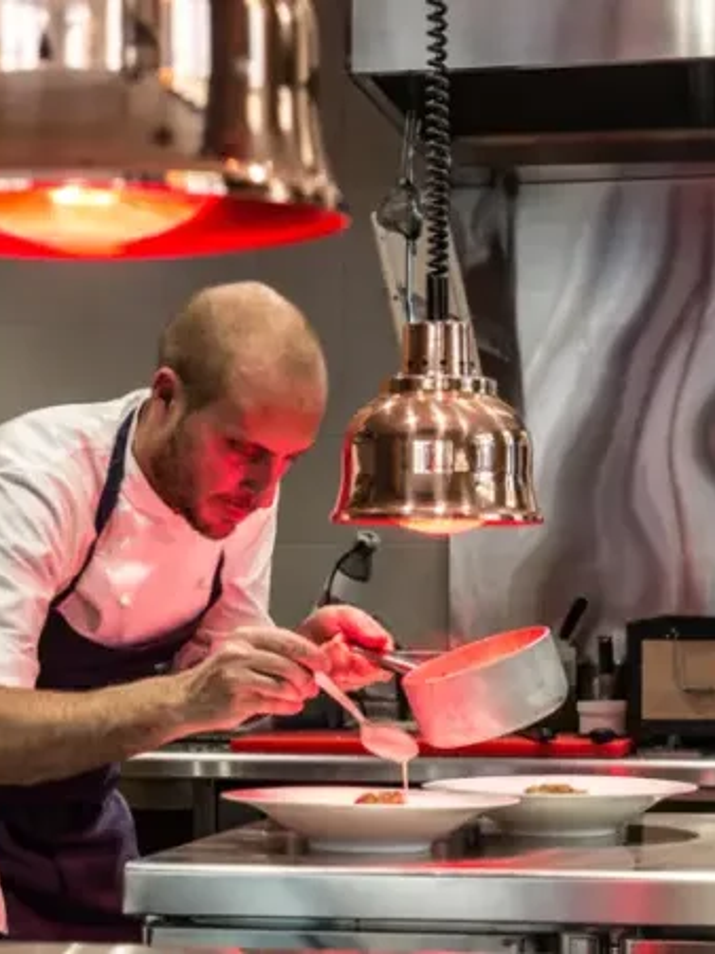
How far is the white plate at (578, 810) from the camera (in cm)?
311.7
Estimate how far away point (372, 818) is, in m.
2.945
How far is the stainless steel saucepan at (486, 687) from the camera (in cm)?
292.4
